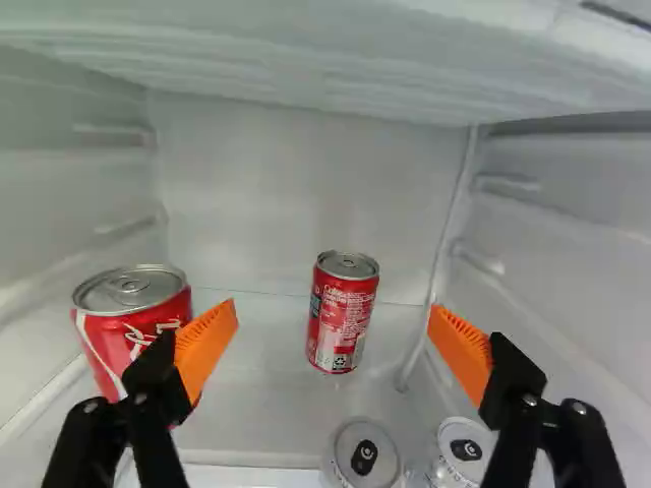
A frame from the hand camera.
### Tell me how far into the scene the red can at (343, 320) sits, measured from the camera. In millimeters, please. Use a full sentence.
In camera coordinates, the red can at (343, 320) has a depth of 198 millimeters.

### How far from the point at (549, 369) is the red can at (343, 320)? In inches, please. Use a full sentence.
The 3D distance between the red can at (343, 320) and the point at (549, 369) comes to 6.6 inches.

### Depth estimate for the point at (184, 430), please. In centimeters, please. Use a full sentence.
The point at (184, 430) sits 30.7 centimeters from the camera.

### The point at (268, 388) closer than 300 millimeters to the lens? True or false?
False

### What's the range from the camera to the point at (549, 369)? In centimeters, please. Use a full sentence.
The point at (549, 369) lies at roughly 18.8 centimeters from the camera.

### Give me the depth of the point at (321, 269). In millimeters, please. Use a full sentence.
The point at (321, 269) lies at roughly 193 millimeters from the camera.

